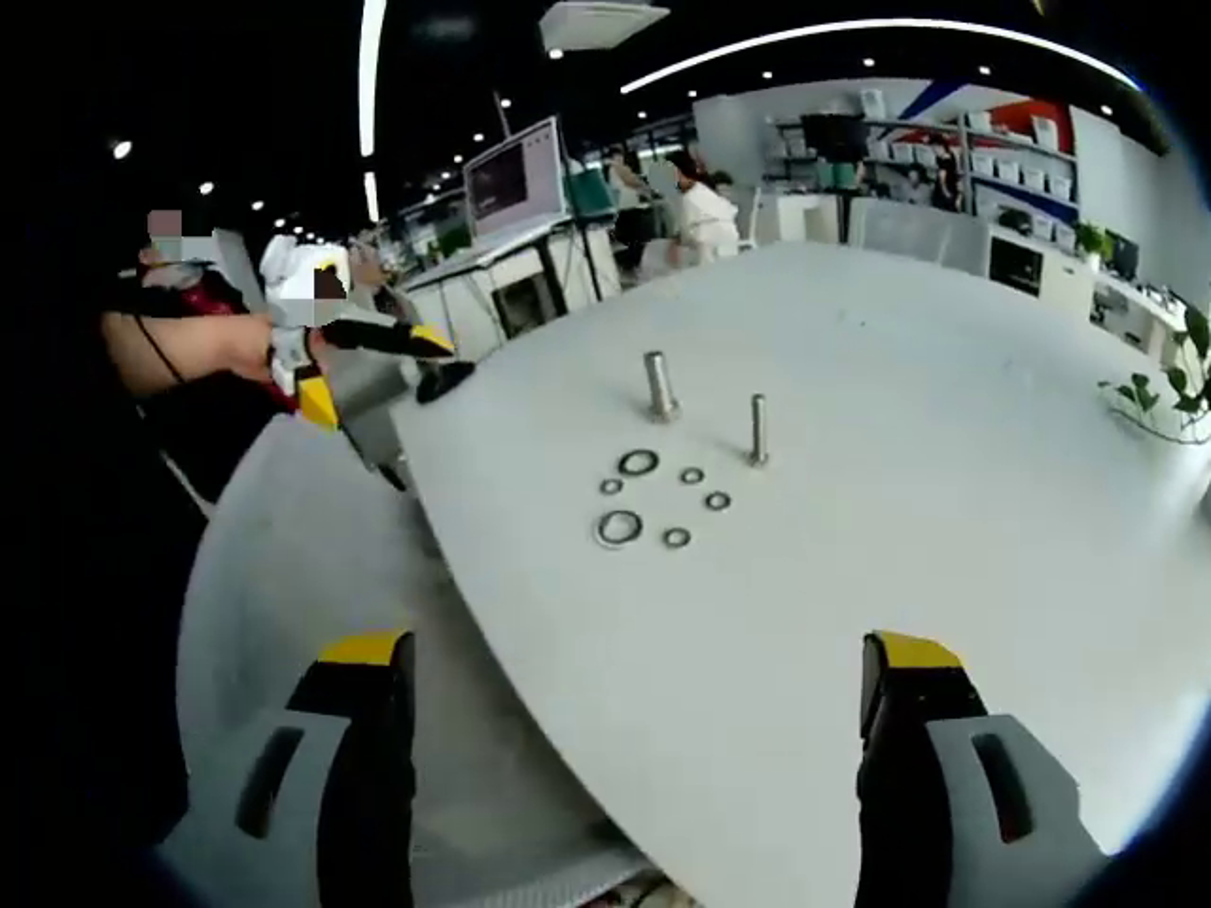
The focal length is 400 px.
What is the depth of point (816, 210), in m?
2.536
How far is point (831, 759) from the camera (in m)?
0.133
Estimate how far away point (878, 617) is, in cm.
18.2
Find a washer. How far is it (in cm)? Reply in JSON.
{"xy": [619, 528], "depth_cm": 28.7}
